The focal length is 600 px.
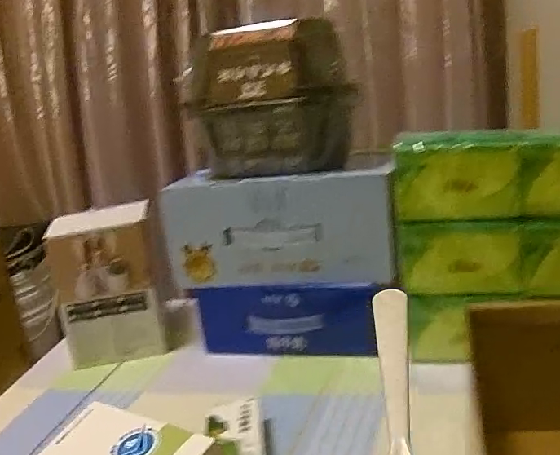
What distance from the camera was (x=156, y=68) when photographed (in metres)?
1.74

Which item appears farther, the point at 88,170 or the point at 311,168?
the point at 88,170

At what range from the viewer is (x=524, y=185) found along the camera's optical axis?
0.59m

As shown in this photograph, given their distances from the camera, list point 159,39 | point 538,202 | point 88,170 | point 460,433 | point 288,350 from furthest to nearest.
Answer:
point 88,170 → point 159,39 → point 288,350 → point 538,202 → point 460,433

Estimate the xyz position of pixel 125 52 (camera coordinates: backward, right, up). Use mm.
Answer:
(-1763, -474, 539)

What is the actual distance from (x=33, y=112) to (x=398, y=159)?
61.78 inches

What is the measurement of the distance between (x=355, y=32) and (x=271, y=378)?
3.894 ft

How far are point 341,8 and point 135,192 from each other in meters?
0.81

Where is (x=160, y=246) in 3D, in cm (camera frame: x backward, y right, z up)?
(-81.2, -16.0, -2.1)

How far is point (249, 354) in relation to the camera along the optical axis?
0.75 meters

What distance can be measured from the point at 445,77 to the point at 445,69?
2.2cm

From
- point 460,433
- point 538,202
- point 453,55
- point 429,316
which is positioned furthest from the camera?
point 453,55

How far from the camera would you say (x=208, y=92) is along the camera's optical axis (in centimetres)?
68.5

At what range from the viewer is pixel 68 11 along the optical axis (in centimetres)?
177.0

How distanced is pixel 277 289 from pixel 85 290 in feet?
0.82

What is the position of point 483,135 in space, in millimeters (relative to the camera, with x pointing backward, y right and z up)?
(-618, 209, 103)

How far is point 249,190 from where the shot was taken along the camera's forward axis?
697mm

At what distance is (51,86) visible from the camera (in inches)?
70.51

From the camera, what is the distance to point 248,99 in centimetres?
67.0

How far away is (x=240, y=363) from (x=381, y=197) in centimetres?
26.6

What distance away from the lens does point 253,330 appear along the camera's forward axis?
742 mm

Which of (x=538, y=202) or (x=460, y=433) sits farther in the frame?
(x=538, y=202)

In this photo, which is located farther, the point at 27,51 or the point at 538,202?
the point at 27,51
